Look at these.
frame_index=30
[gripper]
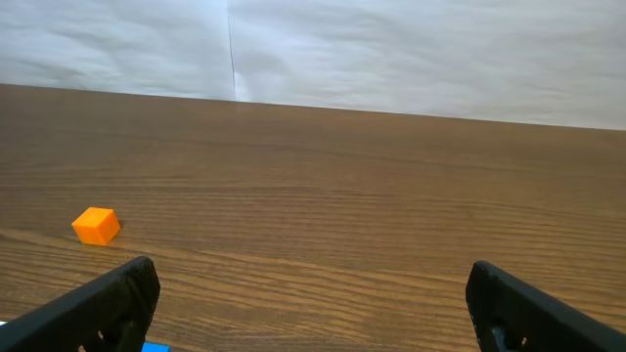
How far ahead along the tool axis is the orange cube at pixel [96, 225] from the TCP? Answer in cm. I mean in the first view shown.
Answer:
Around 17.5 centimetres
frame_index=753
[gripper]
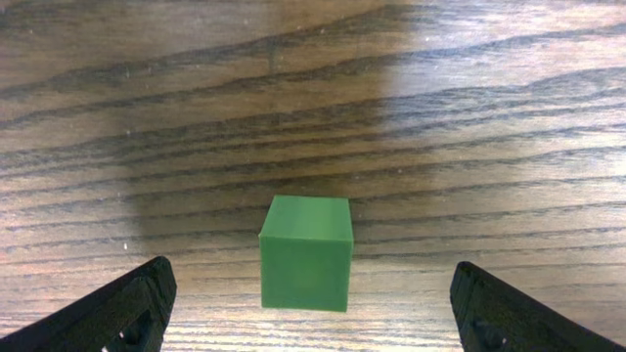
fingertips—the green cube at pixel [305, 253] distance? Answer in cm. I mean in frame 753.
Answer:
Around 1.5 centimetres
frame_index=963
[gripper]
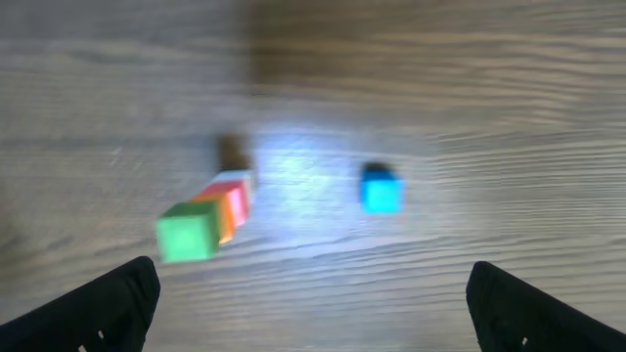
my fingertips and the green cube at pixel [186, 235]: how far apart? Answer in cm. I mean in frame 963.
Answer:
Around 9.5 centimetres
